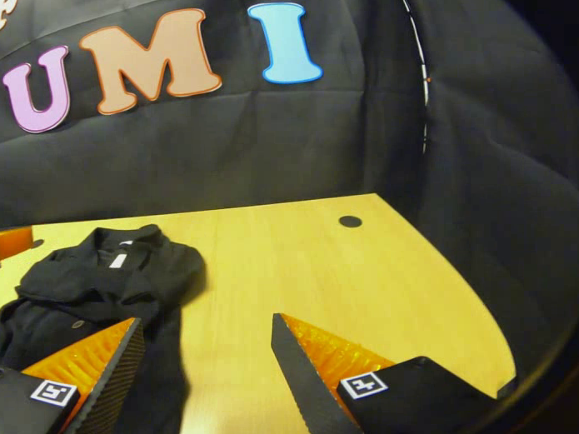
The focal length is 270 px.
Given point 225,329 and point 27,77, the farther one from the lens is point 27,77.
Depth-wise, of point 380,281 and point 230,190, the nearer is point 380,281.
Measured in 3D, the distance from point 344,87 to point 272,380 is 28.5 in.
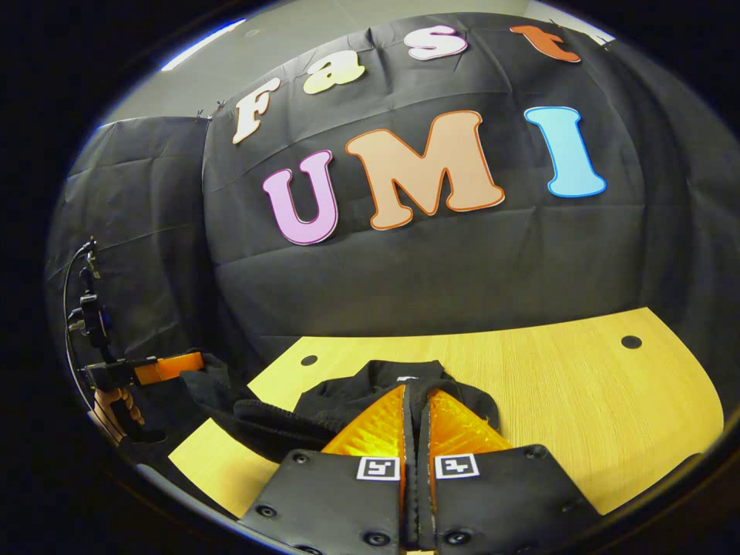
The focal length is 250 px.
Given point 347,392 and point 450,250, the farther one from the lens is point 450,250.
Depth-wise, of point 377,460 and point 470,220, the nearer is point 377,460.
Measured in 3D, the distance from point 326,227 to point 377,460 is 26.1 in.
